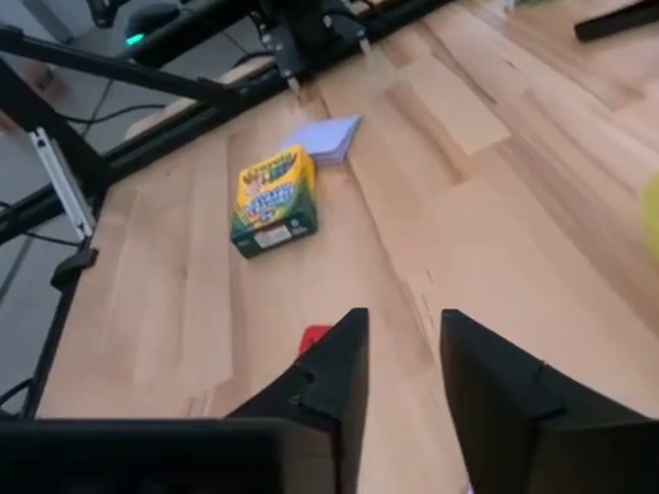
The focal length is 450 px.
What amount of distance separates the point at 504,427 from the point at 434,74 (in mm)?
464

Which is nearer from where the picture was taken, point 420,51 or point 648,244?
point 648,244

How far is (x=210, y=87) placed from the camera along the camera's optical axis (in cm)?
60.5

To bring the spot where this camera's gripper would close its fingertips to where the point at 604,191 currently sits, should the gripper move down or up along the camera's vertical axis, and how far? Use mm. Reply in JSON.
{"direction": "up", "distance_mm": 56}

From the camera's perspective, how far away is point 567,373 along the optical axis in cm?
21.9

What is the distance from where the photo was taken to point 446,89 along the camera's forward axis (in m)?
0.442

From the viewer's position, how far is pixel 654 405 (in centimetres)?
19.2

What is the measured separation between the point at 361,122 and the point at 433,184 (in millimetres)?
147

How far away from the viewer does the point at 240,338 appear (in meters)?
0.343

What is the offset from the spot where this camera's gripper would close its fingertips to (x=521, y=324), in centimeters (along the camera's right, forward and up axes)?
(9.1, 14.0, -2.6)

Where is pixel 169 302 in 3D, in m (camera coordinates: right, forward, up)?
(-0.142, 0.413, -0.050)

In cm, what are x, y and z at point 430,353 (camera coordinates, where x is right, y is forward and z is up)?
(6.1, 26.2, -6.4)

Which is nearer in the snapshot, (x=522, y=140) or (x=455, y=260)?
(x=455, y=260)

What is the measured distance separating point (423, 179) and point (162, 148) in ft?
1.378

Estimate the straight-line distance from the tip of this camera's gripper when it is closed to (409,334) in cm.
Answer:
17.6

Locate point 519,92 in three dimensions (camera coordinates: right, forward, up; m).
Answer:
(0.171, 0.386, 0.139)

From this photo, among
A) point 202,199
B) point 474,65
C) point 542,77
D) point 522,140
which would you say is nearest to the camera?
point 522,140

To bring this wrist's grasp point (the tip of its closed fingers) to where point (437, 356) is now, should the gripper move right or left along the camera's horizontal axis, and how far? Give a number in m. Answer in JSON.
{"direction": "right", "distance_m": 0.044}

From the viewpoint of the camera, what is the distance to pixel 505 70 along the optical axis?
16.45 inches

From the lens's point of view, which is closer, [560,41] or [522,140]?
[522,140]

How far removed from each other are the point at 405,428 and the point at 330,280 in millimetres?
131

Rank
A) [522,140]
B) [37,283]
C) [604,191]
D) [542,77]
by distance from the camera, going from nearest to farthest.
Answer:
[604,191] < [522,140] < [542,77] < [37,283]

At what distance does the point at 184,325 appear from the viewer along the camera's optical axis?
382mm

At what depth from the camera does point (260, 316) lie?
13.71 inches

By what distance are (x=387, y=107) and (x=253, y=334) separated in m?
0.275

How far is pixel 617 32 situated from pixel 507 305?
30.1cm

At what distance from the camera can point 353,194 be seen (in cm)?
39.6
